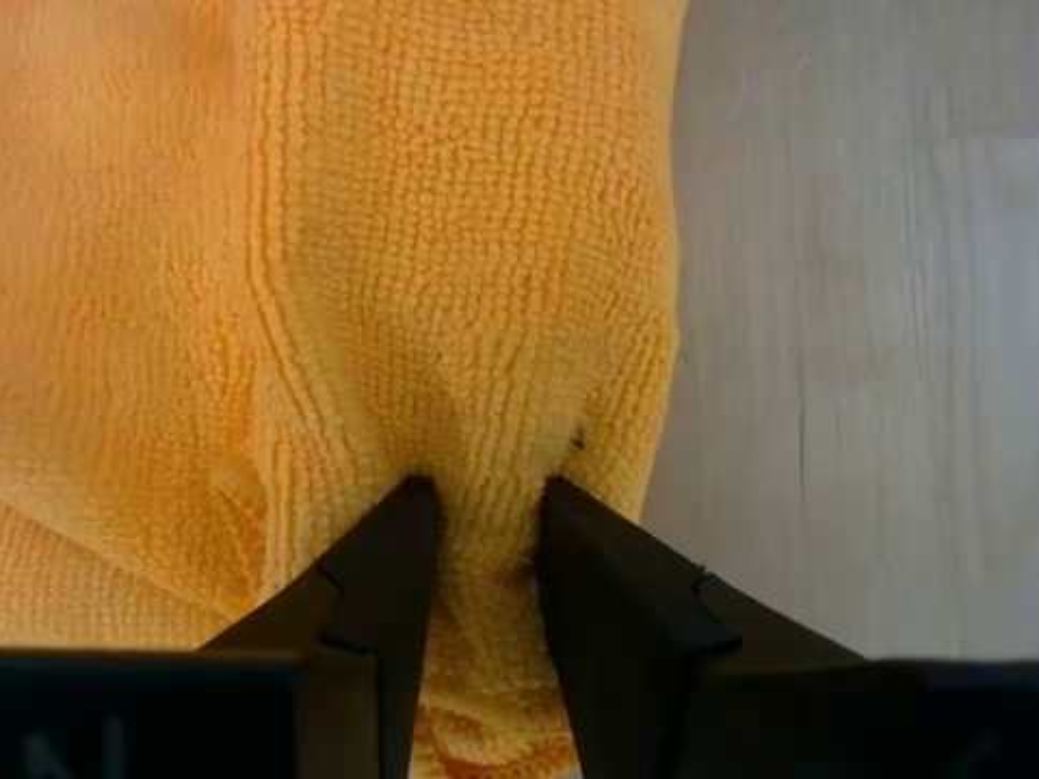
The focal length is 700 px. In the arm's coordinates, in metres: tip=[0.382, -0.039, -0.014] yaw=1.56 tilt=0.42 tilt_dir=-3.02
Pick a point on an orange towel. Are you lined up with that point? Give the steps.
Orange towel: pixel (243, 262)
Going straight down, the gripper lands at: (484, 518)
Gap right in the image ≈ -0.033 m
Gap up in the image ≈ 0.037 m
Image right, in the arm's axes = (cos(yaw), sin(yaw)) = (cos(1.56), sin(1.56)) = (0.011, 1.000)
Image up, in the arm's axes = (-sin(yaw), cos(yaw)) = (-1.000, 0.011)
Move = gap right × image right + gap up × image up = -0.033 × (0.011, 1.000) + 0.037 × (-1.000, 0.011) = (-0.037, -0.033) m
Target = tip + move = (0.382, -0.039) + (-0.037, -0.033) = (0.345, -0.072) m
Length of the move = √((-0.037)² + (-0.033)²) = 0.050 m
Lined up (within 0.02 m)? 0.050 ≥ 0.02, so no
